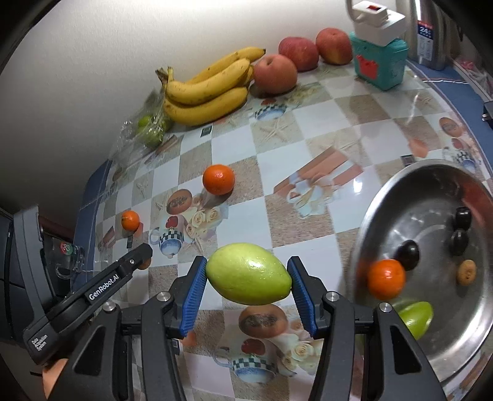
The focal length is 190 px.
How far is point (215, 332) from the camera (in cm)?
18.6
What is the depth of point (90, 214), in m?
0.45
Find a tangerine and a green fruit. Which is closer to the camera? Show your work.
Tangerine: at (218, 179), depth ≈ 21.4 cm
Green fruit: at (245, 273), depth ≈ 9.9 cm
Comparison: 9.9 < 21.4
Closer: green fruit
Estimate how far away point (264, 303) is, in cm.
10.2
